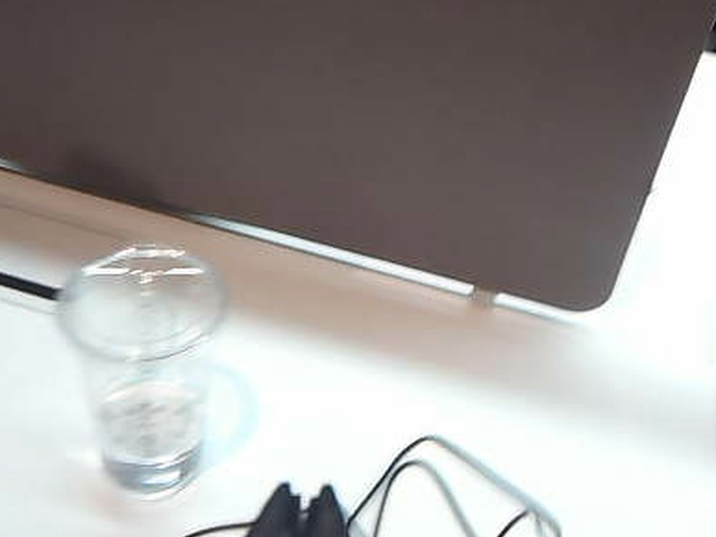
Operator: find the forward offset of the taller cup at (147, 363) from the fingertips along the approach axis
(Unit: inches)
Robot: 10.9
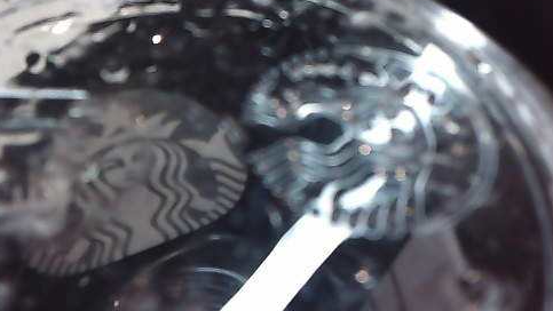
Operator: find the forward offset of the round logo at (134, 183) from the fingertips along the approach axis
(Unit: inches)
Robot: 3.0
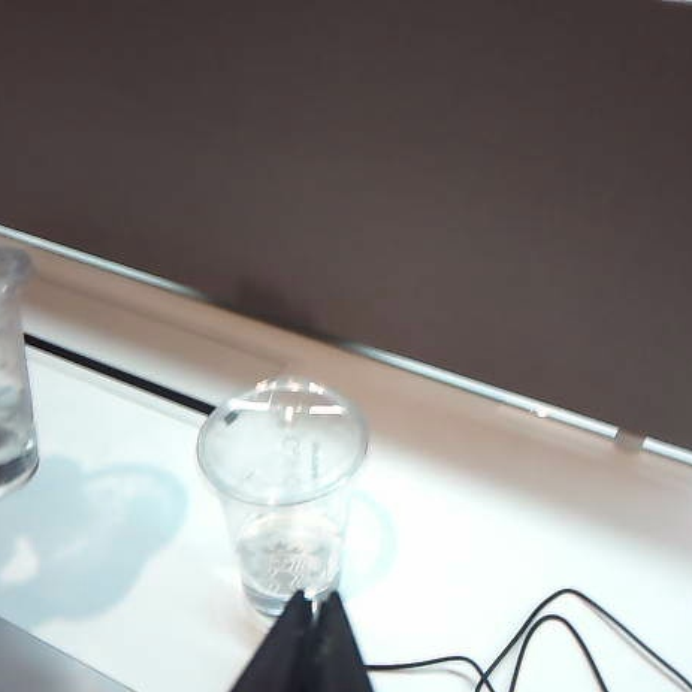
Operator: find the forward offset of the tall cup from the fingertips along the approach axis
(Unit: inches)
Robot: 8.3
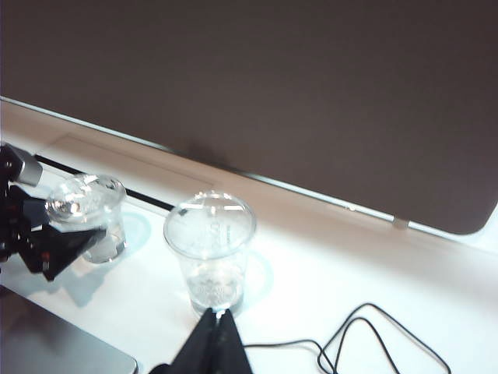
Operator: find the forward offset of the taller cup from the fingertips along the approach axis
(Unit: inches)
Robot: 7.6
